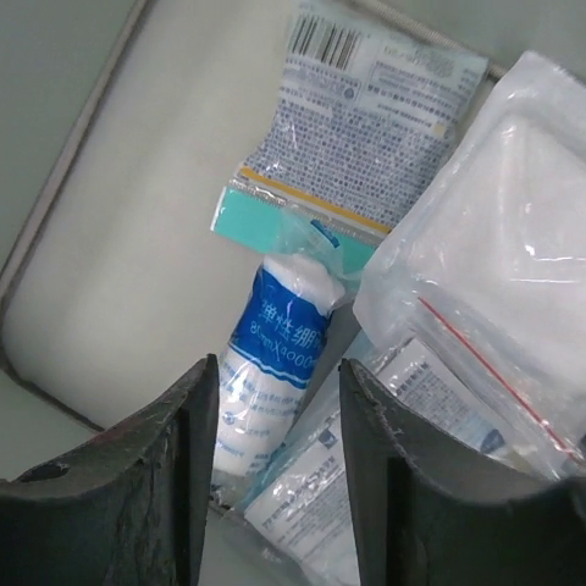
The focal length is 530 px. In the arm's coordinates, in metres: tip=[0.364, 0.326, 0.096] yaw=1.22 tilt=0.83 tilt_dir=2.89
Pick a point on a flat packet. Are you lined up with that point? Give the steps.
Flat packet: at (359, 122)
Going straight down, the gripper lands at: (291, 352)
Gap right in the picture ≈ 0.024 m
Gap up in the picture ≈ 0.081 m
Picture right, in the arm's axes = (cos(yaw), sin(yaw)) = (cos(1.22), sin(1.22)) = (0.344, 0.939)
Picture up, in the arm's axes = (-sin(yaw), cos(yaw)) = (-0.939, 0.344)
Move = gap right × picture right + gap up × picture up = 0.024 × (0.344, 0.939) + 0.081 × (-0.939, 0.344) = (-0.068, 0.050) m
Goal = tip + move = (0.364, 0.326) + (-0.068, 0.050) = (0.296, 0.376) m
Length of the move = √((-0.068)² + 0.050²) = 0.084 m
Lined up (within 0.02 m)? 0.084 ≥ 0.02, so no
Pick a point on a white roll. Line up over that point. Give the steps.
White roll: at (276, 354)
Going straight down, the gripper lands at: (291, 352)
Gap right in the picture ≈ -0.005 m
Gap up in the picture ≈ -0.001 m
Picture right, in the arm's axes = (cos(yaw), sin(yaw)) = (cos(1.22), sin(1.22)) = (0.344, 0.939)
Picture up, in the arm's axes = (-sin(yaw), cos(yaw)) = (-0.939, 0.344)
Move = gap right × picture right + gap up × picture up = -0.005 × (0.344, 0.939) + (-0.001) × (-0.939, 0.344) = (-0.001, -0.005) m
Goal = tip + move = (0.364, 0.326) + (-0.001, -0.005) = (0.363, 0.321) m
Length of the move = √((-0.001)² + (-0.005)²) = 0.005 m
Lined up already (within 0.02 m)? 0.005 < 0.02, so yes
